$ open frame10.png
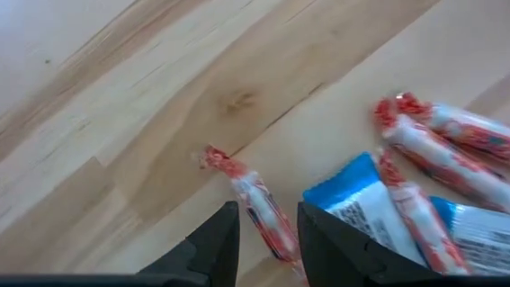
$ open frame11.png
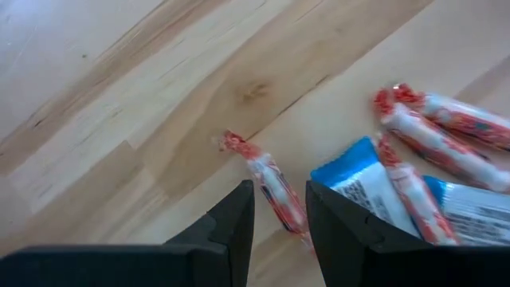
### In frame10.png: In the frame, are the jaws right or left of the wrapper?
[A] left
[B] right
A

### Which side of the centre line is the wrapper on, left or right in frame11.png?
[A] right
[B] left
A

